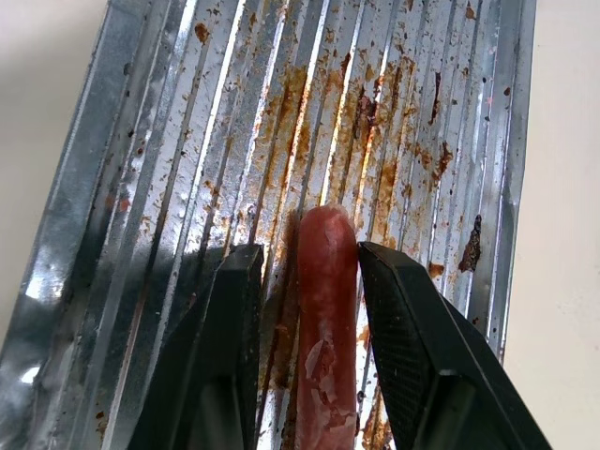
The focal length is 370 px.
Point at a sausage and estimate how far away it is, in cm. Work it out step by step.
Location: (327, 282)
Opposite edges: (299, 328), (355, 328)
Size in the image = 355 − 299 = 56 px
Actual size ≈ 1.5 cm
Depth = focal length × actual size / size in the image = 370 × 1.5 / 56 = 9.9 cm
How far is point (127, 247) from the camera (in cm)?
9.3
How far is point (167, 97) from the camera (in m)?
0.10
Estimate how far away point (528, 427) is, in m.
0.05
